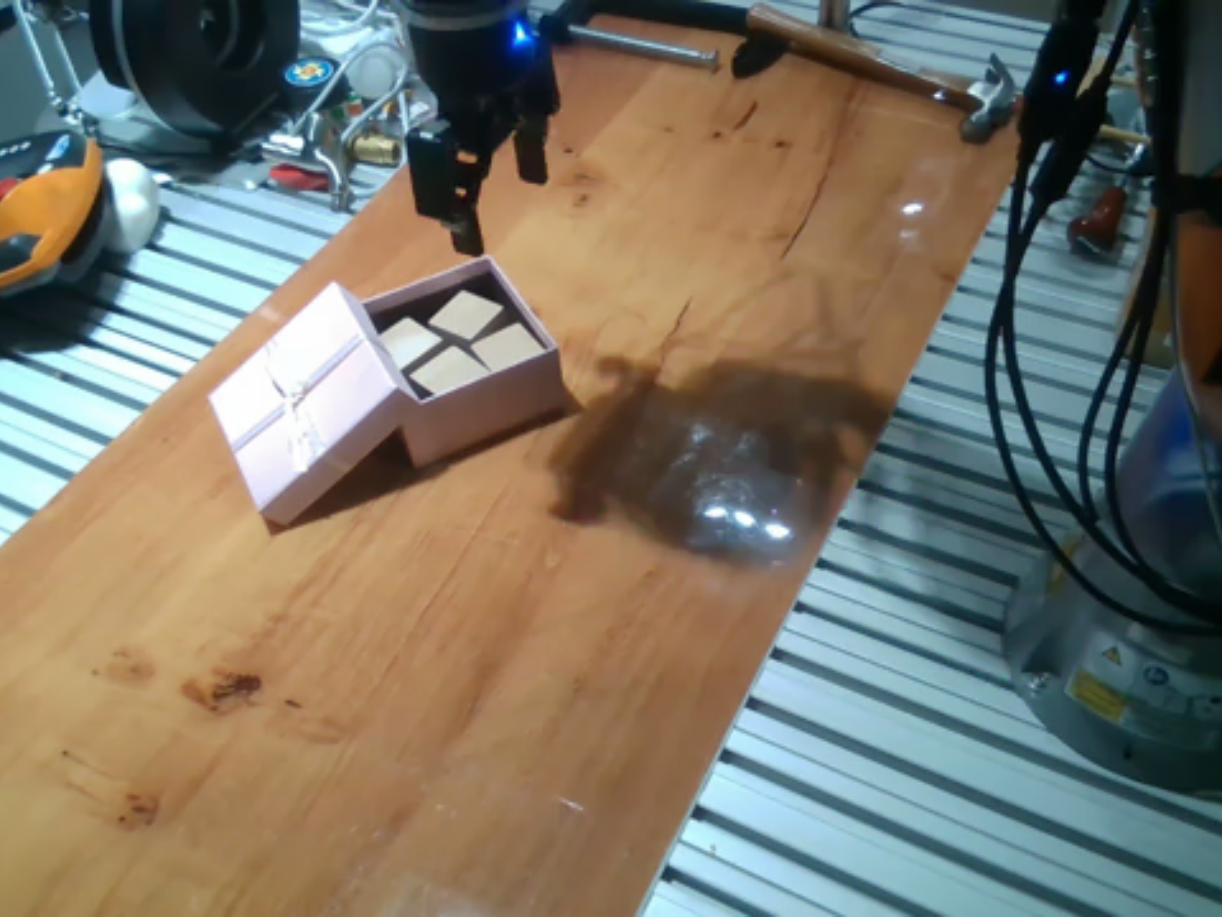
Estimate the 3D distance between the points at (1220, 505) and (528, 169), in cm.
51.5
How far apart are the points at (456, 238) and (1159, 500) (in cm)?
47.4
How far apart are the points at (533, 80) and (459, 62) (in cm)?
11.4
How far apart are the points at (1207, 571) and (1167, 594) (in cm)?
2.7
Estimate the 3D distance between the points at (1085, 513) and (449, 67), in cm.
47.8
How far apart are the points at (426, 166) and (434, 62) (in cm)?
6.4
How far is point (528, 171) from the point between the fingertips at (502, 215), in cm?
4.4
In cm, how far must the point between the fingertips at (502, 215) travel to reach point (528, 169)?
4.5
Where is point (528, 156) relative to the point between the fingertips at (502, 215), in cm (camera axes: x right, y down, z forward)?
1.7, -4.4, 1.0
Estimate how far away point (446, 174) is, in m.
0.737
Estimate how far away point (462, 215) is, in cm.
77.8
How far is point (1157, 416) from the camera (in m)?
0.691
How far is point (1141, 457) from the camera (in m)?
0.691
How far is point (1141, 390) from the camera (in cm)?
71.1
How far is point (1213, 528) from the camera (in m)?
0.659
